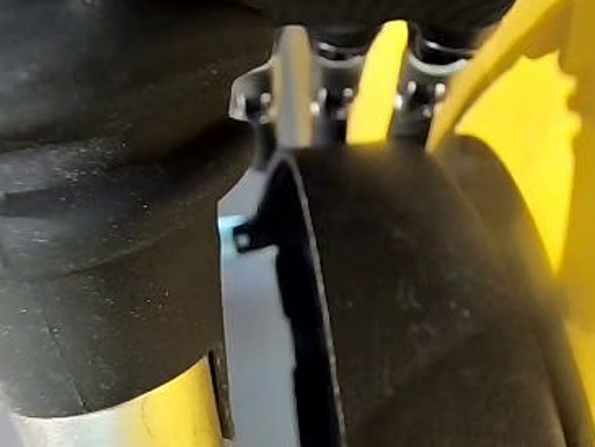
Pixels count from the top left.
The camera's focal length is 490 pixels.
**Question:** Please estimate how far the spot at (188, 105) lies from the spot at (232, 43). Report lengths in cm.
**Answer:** 1.0

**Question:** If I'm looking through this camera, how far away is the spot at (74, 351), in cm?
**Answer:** 7.2

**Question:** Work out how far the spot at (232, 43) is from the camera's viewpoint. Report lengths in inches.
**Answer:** 2.4

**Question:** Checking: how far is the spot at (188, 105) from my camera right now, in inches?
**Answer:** 2.4

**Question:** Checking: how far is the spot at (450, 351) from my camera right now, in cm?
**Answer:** 11.5

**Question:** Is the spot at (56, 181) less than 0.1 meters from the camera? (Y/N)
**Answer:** Y

